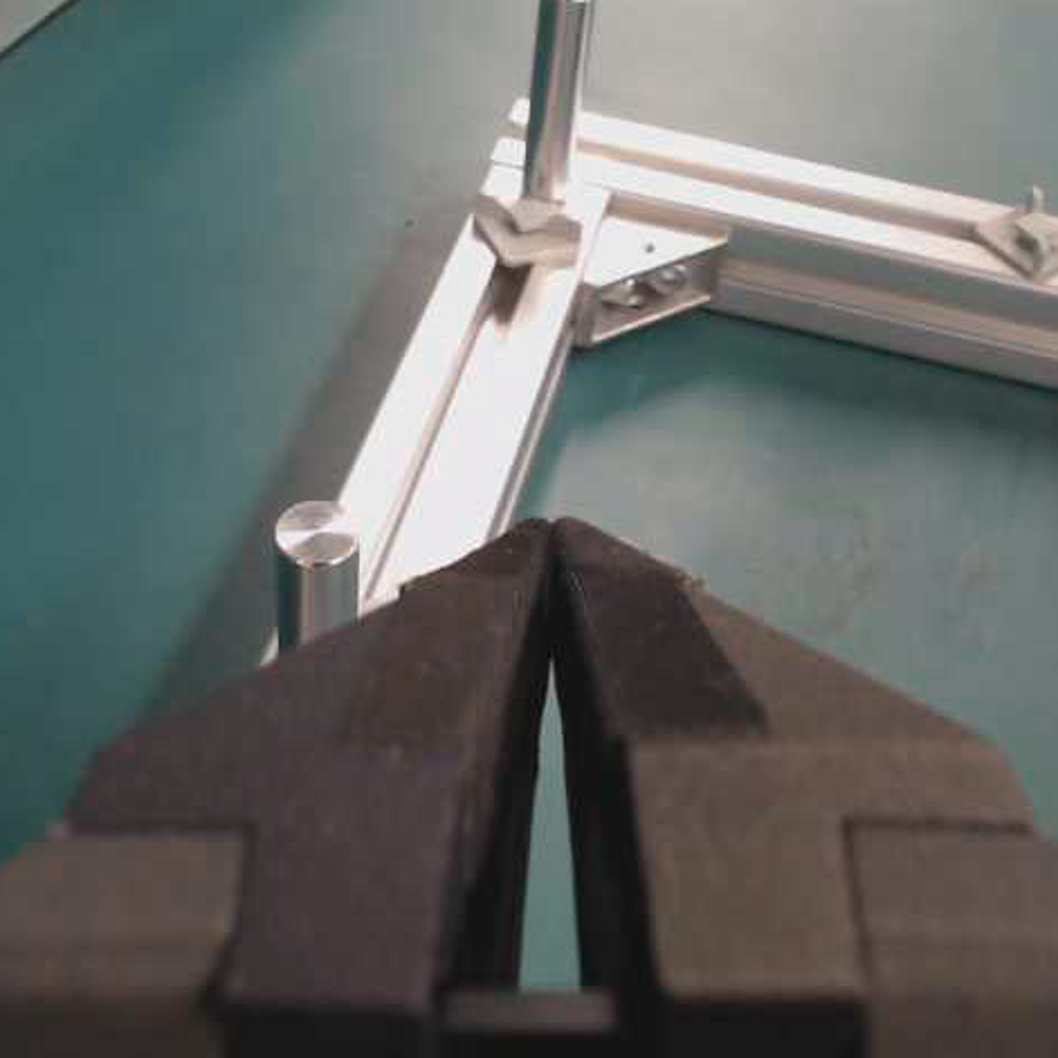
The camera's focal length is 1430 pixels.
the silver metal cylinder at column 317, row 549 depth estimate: 19cm
